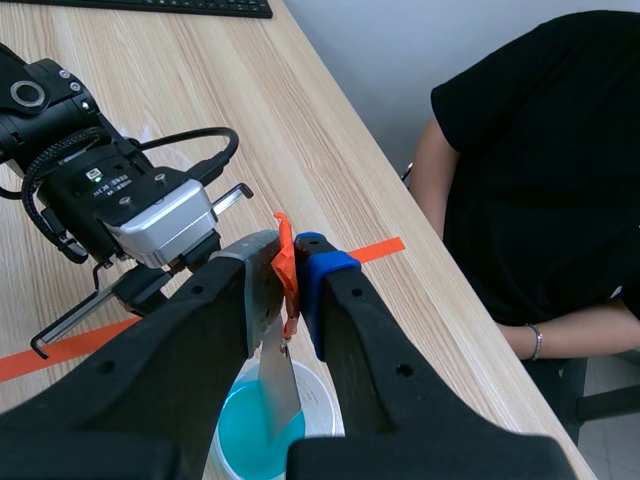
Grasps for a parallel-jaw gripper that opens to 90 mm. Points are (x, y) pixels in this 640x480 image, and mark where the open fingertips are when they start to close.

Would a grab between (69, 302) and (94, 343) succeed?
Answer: Yes

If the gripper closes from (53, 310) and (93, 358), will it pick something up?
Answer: Yes

